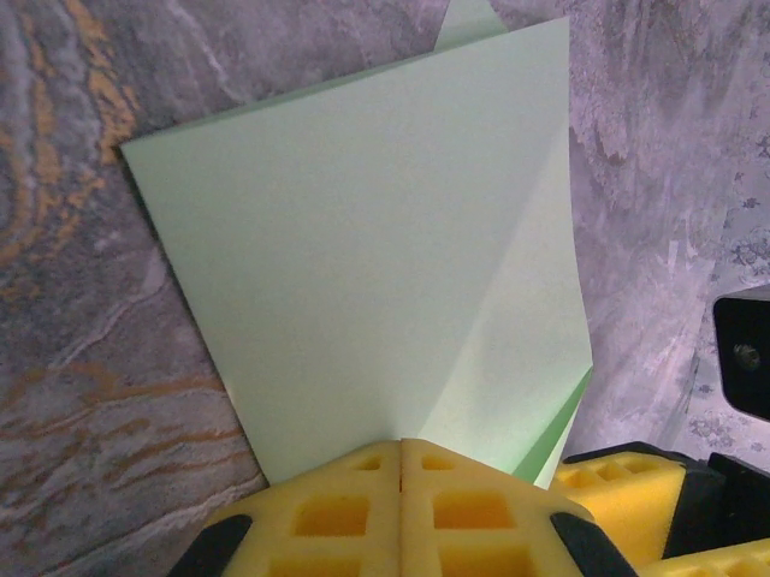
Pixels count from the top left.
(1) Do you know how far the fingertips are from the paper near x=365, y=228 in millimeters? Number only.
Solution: 49
